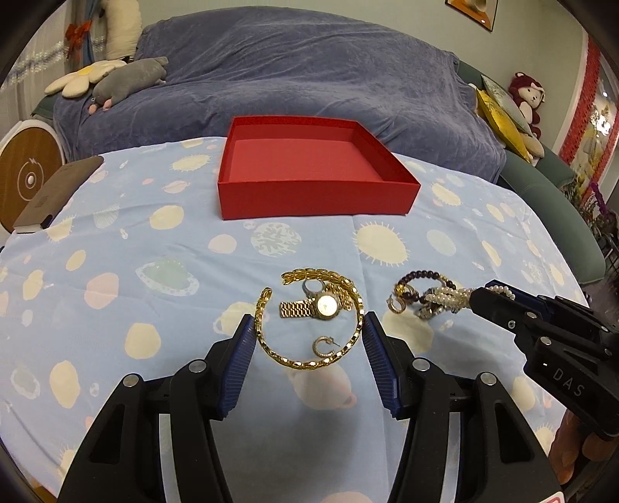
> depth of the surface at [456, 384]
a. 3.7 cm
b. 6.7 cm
b
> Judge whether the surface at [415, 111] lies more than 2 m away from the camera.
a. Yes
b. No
b
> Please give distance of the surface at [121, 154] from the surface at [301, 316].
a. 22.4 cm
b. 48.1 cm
b
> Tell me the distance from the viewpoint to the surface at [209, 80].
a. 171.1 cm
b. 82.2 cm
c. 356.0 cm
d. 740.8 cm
b
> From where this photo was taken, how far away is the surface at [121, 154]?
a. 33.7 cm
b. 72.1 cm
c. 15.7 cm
a
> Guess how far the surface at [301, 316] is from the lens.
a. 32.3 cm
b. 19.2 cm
b
